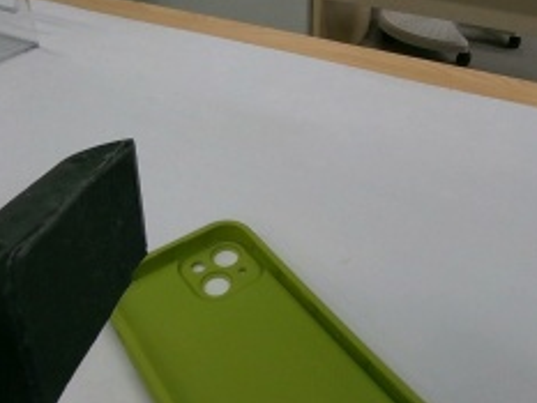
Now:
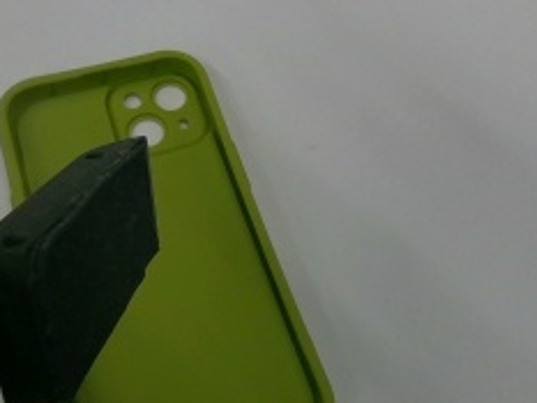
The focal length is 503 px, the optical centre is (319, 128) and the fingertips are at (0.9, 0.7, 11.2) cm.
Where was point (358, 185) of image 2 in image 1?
[396, 277]
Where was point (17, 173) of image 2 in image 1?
[131, 335]
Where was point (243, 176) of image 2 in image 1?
[305, 289]
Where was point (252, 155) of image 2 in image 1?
[305, 275]
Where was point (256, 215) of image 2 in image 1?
[326, 311]
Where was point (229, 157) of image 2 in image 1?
[288, 278]
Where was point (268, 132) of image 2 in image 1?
[309, 260]
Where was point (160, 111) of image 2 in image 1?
[221, 268]
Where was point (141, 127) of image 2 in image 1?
[211, 284]
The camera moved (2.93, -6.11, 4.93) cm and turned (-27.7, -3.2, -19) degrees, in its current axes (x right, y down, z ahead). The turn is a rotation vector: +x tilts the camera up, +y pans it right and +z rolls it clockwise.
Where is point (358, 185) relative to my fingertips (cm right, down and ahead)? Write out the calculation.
Same point in image 1: (396, 277)
Lens distortion: small
Without the rotation = (396, 277) rotated by (27.7, 3.2, 19) degrees = (410, 54)
Disparity in y = 54 - 185 = -131 px
Pixels from centre = 54 - 128 = -74 px
Depth = (focal length * move down - pixels from centre * move ahead) / disparity = (503 * (-6.11) - (-74) * 4.93) / (-131) = (-3073.33 - (-364.82)) / (-131) = -2708.51 / (-131) = 20.7 cm
Right of the camera = (x - centre x) * depth / focal length = (358 - 319) * 20.7 / 503 = 1.6 cm
Down from the camera = (y - centre y) * depth / focal length = (185 - 128) * 20.7 / 503 = 2.3 cm
Offset = (right, down, depth) - fingertips = (1.6, 2.3, 20.7) - (0.9, 0.7, 11.2) = (0.7, 1.6, 9.5) cm
Is that point where the fingertips would close? no
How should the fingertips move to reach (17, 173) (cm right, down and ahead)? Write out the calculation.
Same point in image 1: (131, 335)
Lens distortion: small
Without the rotation = (131, 335) rotated by (27.7, 3.2, 19) degrees = (156, 21)
Disparity in y = 21 - 173 = -152 px
Pixels from centre = 21 - 128 = -107 px
Depth = (focal length * move down - pixels from centre * move ahead) / disparity = (503 * (-6.11) - (-107) * 4.93) / (-152) = (-3073.33 - (-527.51)) / (-152) = -2545.82 / (-152) = 16.7 cm
Right of the camera = (x - centre x) * depth / focal length = (17 - 319) * 16.7 / 503 = -10.0 cm
Down from the camera = (y - centre y) * depth / focal length = (173 - 128) * 16.7 / 503 = 1.5 cm
Offset = (right, down, depth) - fingertips = (-10.0, 1.5, 16.7) - (0.9, 0.7, 11.2) = (-10.9, 0.8, 5.5) cm
Is that point where the fingertips would close? no
